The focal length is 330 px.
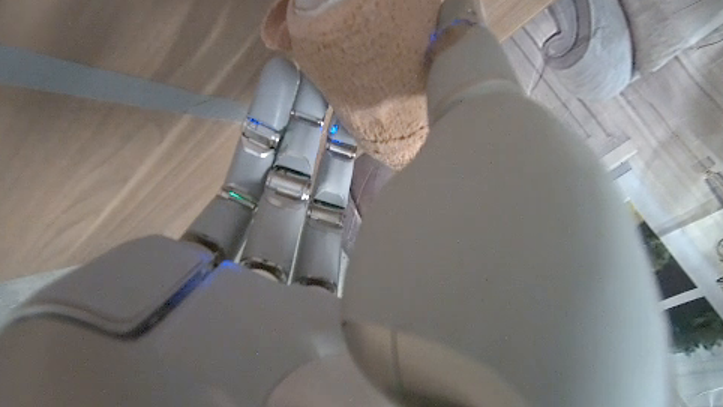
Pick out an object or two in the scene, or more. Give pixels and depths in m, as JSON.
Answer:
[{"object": "roll", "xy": [359, 24], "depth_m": 0.095}]

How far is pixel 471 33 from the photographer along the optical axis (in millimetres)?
96

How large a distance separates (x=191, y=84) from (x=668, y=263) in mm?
548

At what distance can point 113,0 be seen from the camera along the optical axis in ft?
0.411

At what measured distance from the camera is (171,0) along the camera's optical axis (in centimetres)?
13.9

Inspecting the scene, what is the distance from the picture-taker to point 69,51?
131 millimetres

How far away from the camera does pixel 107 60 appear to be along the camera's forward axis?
0.145 metres

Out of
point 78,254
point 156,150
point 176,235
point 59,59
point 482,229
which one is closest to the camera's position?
point 482,229

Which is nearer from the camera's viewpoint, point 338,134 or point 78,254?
point 338,134

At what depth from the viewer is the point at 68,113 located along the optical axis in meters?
0.155

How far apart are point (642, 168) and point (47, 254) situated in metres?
0.627

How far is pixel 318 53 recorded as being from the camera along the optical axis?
102mm

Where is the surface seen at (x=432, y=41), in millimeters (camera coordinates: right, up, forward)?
(21, 46, 104)

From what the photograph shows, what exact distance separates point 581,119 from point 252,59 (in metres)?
0.425

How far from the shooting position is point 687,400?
0.446 m

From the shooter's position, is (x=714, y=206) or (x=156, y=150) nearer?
(x=156, y=150)

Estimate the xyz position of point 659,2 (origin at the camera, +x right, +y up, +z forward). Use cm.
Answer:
(33.4, 20.9, 40.5)

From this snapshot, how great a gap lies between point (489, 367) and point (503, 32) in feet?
1.472
